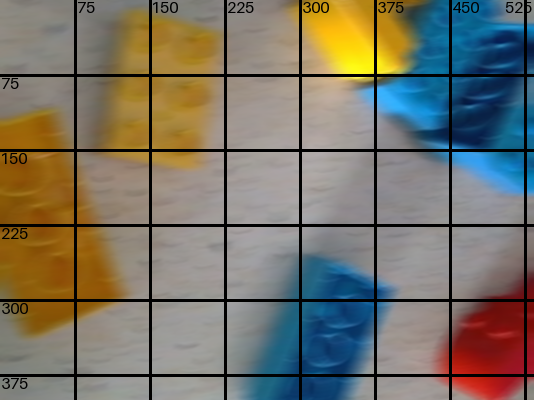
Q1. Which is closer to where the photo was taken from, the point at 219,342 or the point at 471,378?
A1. the point at 219,342

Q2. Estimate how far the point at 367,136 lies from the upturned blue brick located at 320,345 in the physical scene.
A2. 0.090 meters

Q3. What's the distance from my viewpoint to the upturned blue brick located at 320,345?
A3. 0.214 meters

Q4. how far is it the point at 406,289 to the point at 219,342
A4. 0.093 meters

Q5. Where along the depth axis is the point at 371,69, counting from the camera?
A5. 0.210 meters

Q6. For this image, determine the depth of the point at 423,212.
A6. 0.252 meters

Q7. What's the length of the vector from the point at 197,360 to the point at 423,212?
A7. 0.122 meters

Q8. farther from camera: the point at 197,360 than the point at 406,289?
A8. no

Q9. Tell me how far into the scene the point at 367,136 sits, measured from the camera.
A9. 0.235 meters

